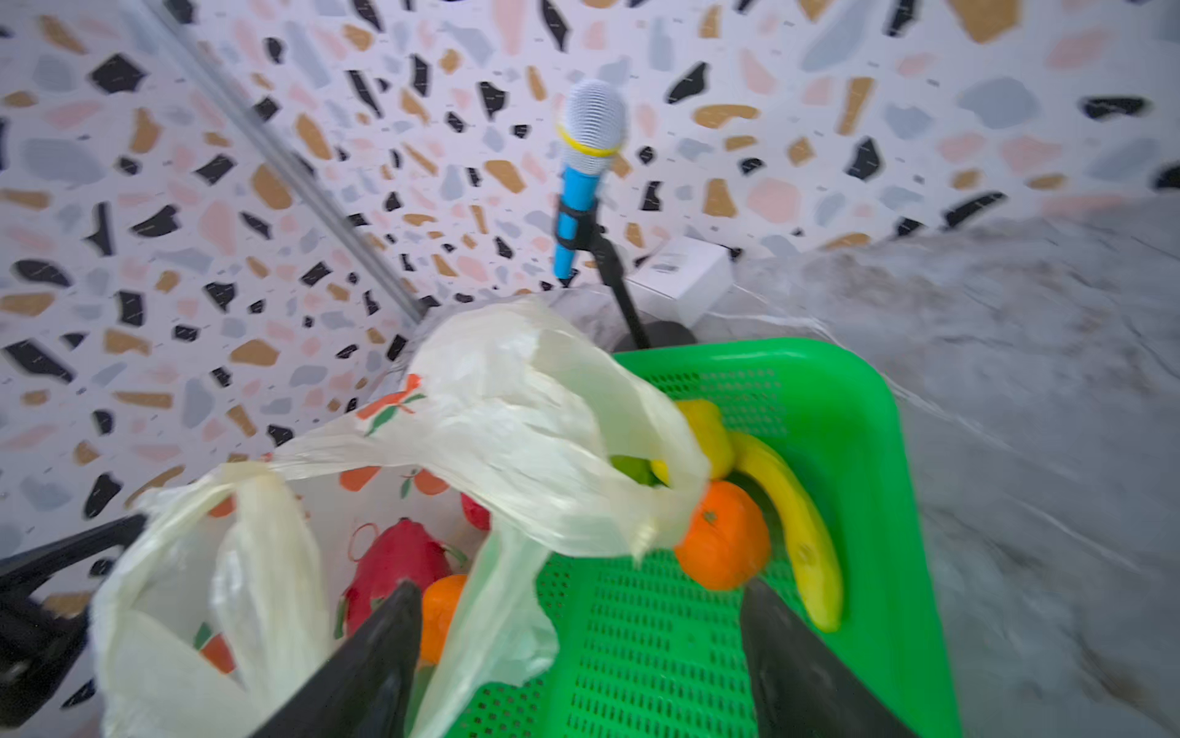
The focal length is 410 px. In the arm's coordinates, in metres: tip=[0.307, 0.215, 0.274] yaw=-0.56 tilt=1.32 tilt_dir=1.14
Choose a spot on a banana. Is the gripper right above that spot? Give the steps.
Banana: pixel (797, 530)
Going straight down, the gripper lands: below the image
Error right in the image ≈ 0.065 m
Error up in the image ≈ 0.101 m
Image right, in the arm's axes = (cos(yaw), sin(yaw)) = (cos(-0.56), sin(-0.56)) = (0.847, -0.531)
Image up, in the arm's axes = (-sin(yaw), cos(yaw)) = (0.531, 0.847)
Move = error right * image right + error up * image up = 0.065 * (0.847, -0.531) + 0.101 * (0.531, 0.847) = (0.109, 0.051) m
New position = tip + move = (0.307, 0.215) + (0.109, 0.051) = (0.416, 0.266) m
Length of the move = sqrt(0.109^2 + 0.051^2) = 0.120 m
Lined up (within 0.02 m)? 0.120 >= 0.02, so no
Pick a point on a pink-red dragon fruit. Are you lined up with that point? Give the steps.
Pink-red dragon fruit: pixel (394, 555)
Going straight down, the gripper lands: below the image
Error right in the image ≈ -0.257 m
Error up in the image ≈ 0.127 m
Image right, in the arm's axes = (cos(yaw), sin(yaw)) = (cos(-0.56), sin(-0.56)) = (0.847, -0.531)
Image up, in the arm's axes = (-sin(yaw), cos(yaw)) = (0.531, 0.847)
Move = error right * image right + error up * image up = -0.257 * (0.847, -0.531) + 0.127 * (0.531, 0.847) = (-0.150, 0.244) m
New position = tip + move = (0.307, 0.215) + (-0.150, 0.244) = (0.157, 0.459) m
Length of the move = sqrt((-0.150)^2 + 0.244^2) = 0.286 m
Lined up (within 0.02 m)? 0.286 >= 0.02, so no
